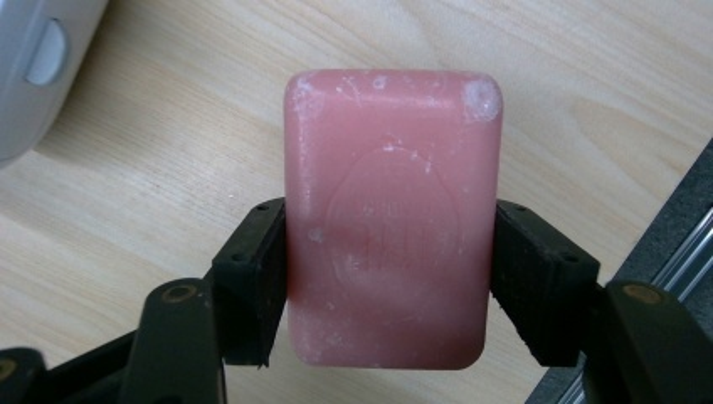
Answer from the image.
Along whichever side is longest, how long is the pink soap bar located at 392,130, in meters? 0.070 meters.
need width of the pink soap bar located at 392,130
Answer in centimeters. 4.8 centimeters.
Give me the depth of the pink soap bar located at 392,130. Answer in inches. 3.1 inches.
